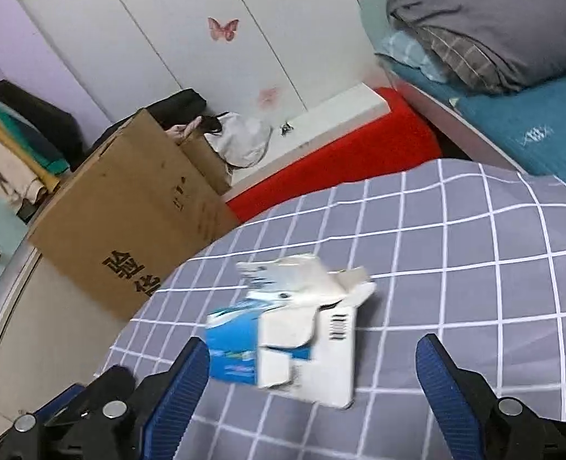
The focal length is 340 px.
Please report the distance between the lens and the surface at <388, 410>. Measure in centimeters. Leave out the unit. 14.7
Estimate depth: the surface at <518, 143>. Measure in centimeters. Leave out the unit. 57.3
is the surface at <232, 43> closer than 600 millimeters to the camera no
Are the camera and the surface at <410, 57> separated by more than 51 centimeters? yes
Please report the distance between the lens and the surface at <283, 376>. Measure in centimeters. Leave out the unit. 17.8
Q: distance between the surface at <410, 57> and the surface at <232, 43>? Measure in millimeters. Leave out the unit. 681
